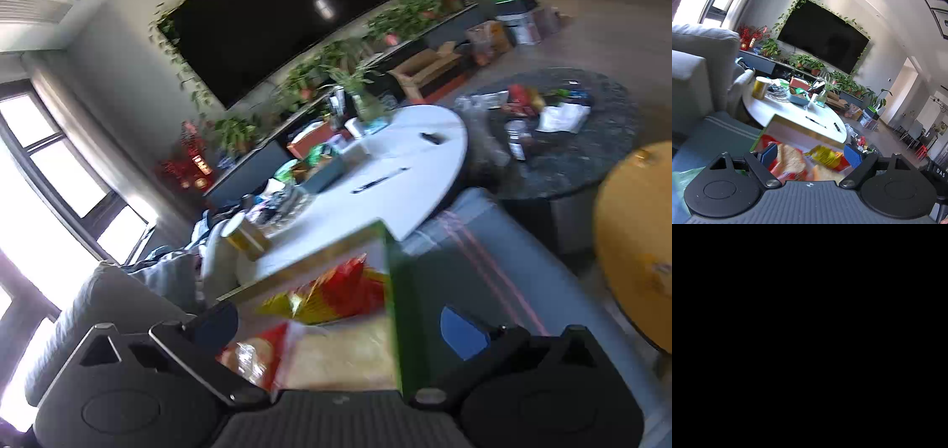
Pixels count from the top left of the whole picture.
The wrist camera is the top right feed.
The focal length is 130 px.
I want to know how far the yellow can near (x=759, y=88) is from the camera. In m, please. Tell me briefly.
0.620 metres, roughly.

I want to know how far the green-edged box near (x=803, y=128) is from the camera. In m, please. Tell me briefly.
0.335 metres, roughly.

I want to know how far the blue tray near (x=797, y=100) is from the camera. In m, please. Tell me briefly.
0.799 metres, roughly.

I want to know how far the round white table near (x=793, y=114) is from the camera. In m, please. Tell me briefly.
0.698 metres, roughly.

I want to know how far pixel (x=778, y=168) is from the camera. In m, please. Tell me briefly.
0.212 metres, roughly.

